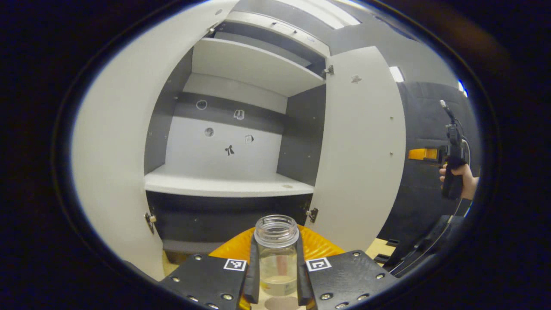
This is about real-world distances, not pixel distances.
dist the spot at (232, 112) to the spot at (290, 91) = 0.303 metres
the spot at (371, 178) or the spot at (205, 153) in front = the spot at (371, 178)
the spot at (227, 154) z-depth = 0.557 metres
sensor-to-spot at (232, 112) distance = 0.541 metres
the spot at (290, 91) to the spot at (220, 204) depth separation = 0.086 metres
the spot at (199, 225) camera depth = 0.355 metres
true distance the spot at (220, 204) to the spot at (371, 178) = 0.547 metres
